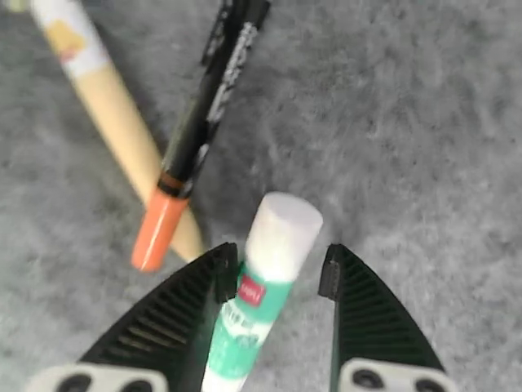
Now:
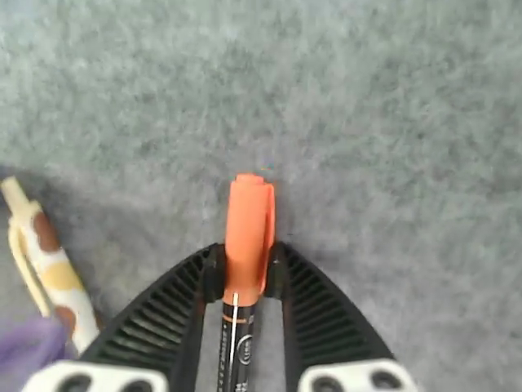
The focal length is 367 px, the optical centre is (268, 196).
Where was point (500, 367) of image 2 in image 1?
out of view
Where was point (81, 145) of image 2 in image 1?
out of view
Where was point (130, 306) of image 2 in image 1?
on the gripper
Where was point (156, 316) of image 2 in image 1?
on the gripper
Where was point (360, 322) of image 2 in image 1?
on the gripper
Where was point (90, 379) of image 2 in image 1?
on the gripper
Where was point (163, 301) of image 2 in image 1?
on the gripper
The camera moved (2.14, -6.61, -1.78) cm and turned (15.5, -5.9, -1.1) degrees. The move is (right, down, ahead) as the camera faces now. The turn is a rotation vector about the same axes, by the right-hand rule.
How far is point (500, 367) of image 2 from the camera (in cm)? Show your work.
Match in image 1: out of view, so can't triangulate
Depth by eye ≈ 11.8 cm
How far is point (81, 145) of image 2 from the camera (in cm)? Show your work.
Match in image 1: out of view, so can't triangulate
Depth by eye ≈ 12.4 cm
